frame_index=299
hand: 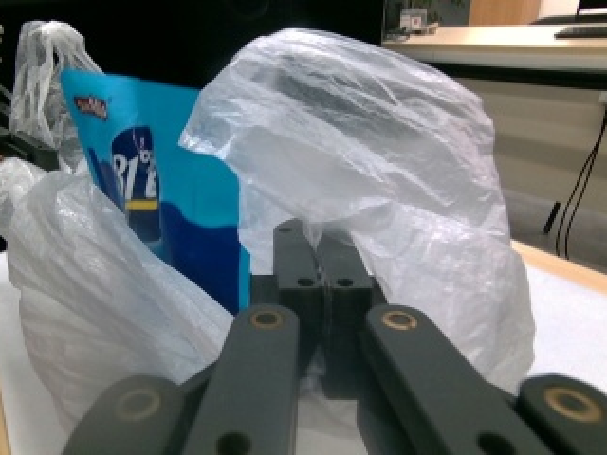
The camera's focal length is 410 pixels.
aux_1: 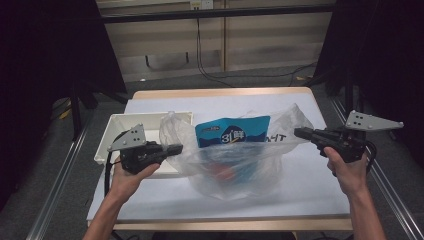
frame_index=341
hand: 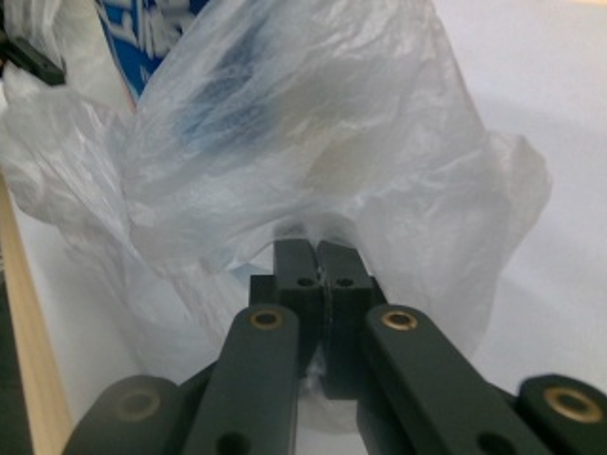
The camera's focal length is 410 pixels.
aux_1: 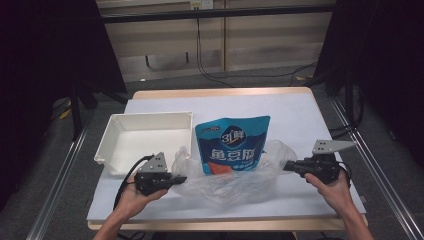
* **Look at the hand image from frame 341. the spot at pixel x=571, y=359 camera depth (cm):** 18
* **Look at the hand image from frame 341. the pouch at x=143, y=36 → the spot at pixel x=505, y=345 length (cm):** 19
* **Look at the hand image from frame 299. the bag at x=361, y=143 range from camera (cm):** 14
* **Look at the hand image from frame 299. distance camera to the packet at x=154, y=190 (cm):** 20
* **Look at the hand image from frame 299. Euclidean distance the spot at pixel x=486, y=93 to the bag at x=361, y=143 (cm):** 150
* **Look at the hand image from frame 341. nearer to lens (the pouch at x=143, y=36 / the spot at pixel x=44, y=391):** pouch at x=143, y=36
